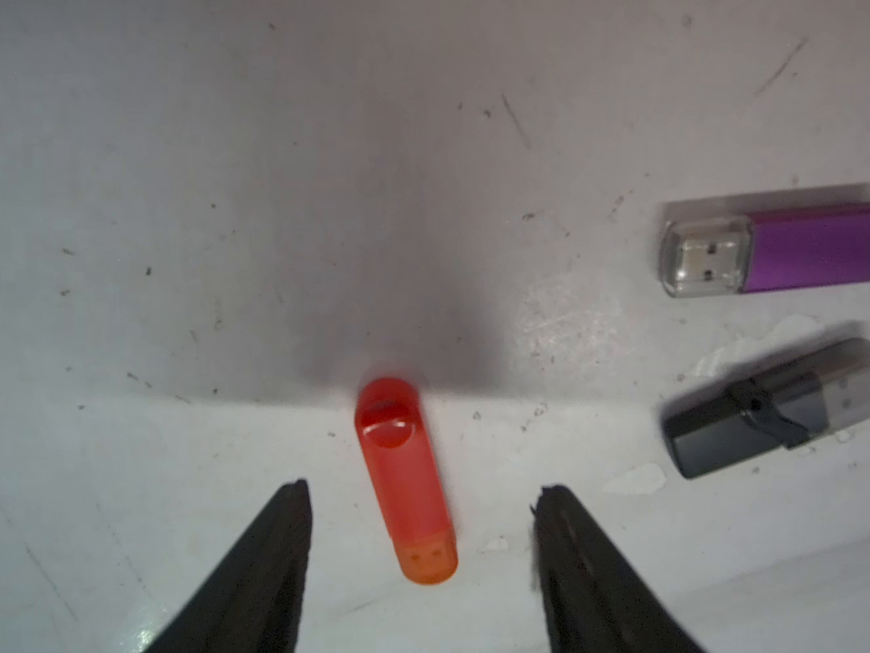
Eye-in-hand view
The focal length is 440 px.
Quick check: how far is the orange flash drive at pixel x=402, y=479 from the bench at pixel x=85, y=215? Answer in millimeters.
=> About 95 millimetres
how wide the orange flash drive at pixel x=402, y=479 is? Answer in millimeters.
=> About 18 millimetres
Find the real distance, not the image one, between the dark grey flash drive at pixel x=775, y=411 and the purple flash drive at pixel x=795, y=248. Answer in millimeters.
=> About 40 millimetres
